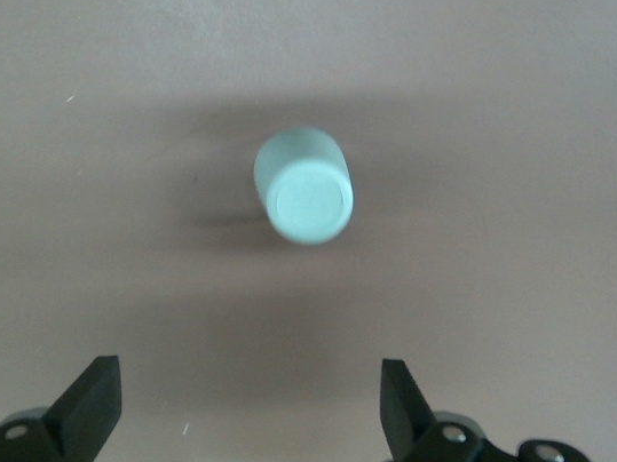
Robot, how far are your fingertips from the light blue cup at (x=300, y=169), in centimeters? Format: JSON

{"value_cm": 14.2}

